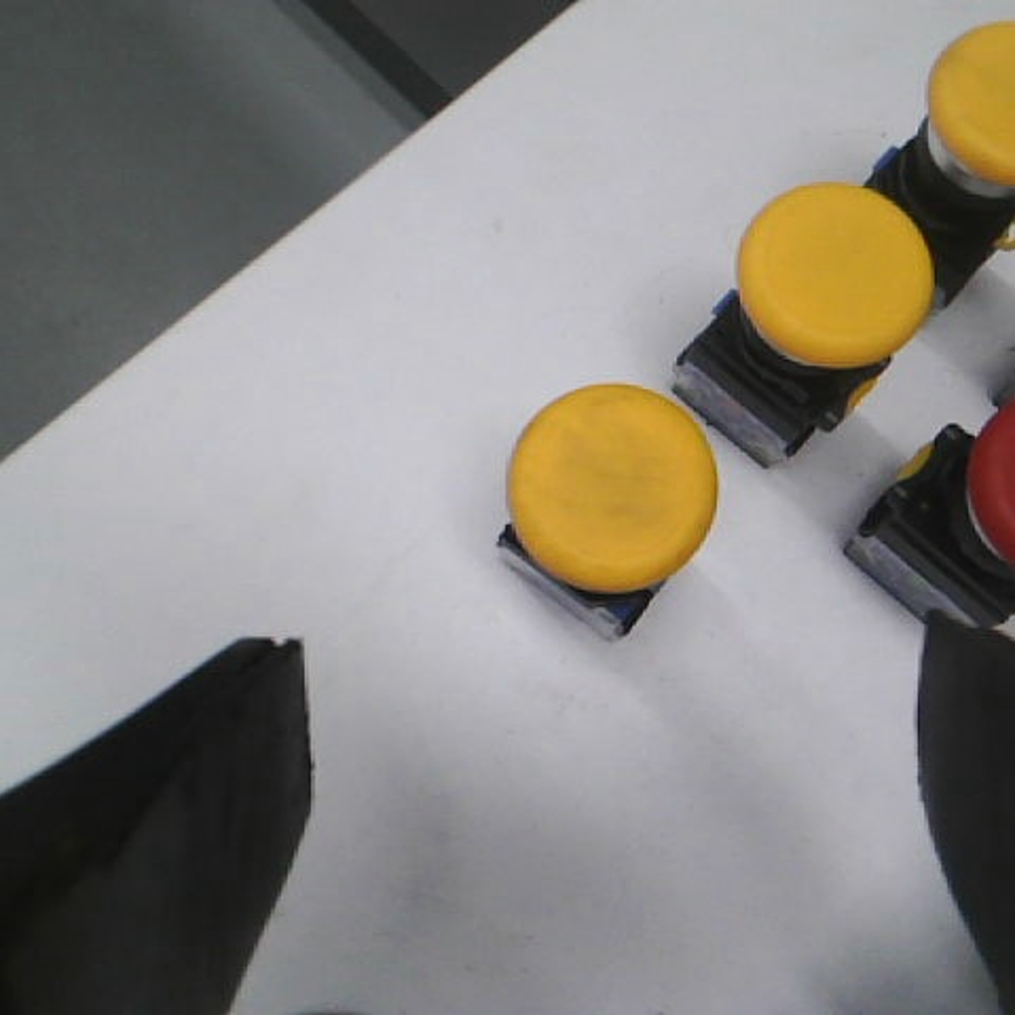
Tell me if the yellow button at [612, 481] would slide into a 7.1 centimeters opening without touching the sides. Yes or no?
yes

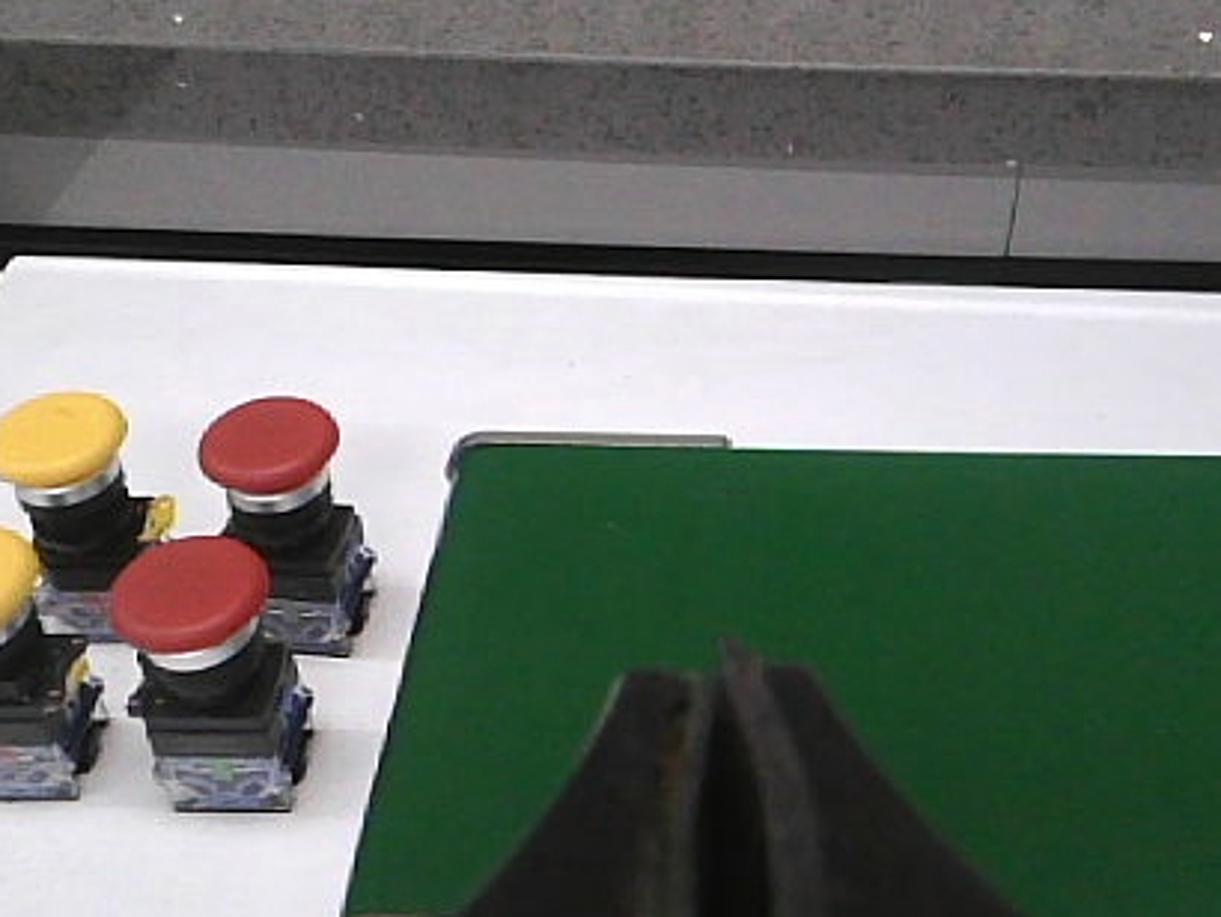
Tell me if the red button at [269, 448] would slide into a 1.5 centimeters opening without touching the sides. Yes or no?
no

